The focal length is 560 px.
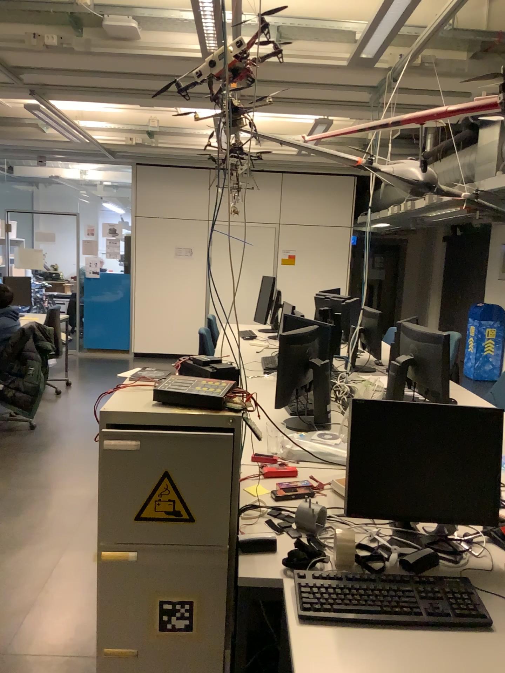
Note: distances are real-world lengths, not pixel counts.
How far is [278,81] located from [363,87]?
600 mm

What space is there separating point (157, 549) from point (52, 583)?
1305 mm

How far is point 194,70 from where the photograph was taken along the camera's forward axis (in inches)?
151

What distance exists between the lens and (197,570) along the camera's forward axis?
1.62 metres

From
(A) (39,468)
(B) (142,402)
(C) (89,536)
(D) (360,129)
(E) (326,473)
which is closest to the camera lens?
(B) (142,402)

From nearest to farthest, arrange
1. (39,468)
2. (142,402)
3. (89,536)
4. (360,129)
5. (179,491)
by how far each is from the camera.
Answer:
(179,491) < (142,402) < (360,129) < (89,536) < (39,468)

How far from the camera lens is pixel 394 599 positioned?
4.43 feet

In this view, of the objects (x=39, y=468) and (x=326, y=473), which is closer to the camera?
(x=326, y=473)

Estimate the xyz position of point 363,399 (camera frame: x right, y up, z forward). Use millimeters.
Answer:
(361, -228, 1810)

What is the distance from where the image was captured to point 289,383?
8.98ft

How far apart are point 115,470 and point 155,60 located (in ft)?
10.4

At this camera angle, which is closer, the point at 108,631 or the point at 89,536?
the point at 108,631

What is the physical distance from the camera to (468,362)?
3.99m

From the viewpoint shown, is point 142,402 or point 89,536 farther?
point 89,536

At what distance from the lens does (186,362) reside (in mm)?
2023

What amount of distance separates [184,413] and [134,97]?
3.41 metres

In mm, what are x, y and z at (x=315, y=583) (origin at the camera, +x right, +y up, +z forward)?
(159, -630, 1383)

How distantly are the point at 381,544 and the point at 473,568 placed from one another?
0.25 m

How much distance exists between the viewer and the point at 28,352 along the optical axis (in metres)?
4.69

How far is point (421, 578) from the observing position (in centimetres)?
143

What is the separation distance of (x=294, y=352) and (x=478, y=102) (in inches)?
54.4

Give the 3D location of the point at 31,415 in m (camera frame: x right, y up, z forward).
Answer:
(-1.89, -0.74, 4.79)

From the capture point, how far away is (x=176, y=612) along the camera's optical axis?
163cm
